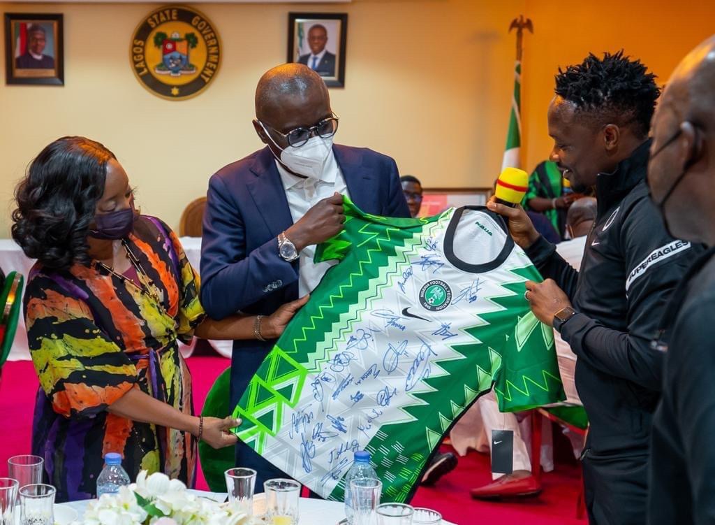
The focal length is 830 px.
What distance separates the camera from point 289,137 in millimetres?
2234

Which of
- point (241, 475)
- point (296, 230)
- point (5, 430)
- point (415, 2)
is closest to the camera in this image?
point (241, 475)

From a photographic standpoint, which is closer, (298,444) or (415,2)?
(298,444)

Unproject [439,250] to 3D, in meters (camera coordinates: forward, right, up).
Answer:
(2.26, 0.22, 0.03)

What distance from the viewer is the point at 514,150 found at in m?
7.13

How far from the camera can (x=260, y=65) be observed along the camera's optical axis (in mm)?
7500

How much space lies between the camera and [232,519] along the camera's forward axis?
1361 mm

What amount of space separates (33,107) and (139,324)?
19.8ft

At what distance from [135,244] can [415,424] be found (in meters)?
0.92

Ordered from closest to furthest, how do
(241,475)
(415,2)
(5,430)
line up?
(241,475) < (5,430) < (415,2)

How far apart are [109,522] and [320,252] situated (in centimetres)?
110

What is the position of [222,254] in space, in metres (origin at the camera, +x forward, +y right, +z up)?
(2.27, -0.37, 0.02)

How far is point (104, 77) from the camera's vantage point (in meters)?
7.53

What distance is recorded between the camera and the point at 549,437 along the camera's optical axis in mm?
4301

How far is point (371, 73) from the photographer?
7484mm

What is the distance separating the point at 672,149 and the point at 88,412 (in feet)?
5.38

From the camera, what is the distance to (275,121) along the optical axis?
2.25 m

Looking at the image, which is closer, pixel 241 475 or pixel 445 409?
pixel 241 475

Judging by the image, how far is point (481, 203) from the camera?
760 centimetres

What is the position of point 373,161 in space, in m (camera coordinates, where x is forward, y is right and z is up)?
(2.39, 0.05, 0.29)

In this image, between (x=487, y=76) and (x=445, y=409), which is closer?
(x=445, y=409)

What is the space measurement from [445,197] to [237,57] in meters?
2.26

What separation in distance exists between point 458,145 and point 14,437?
182 inches
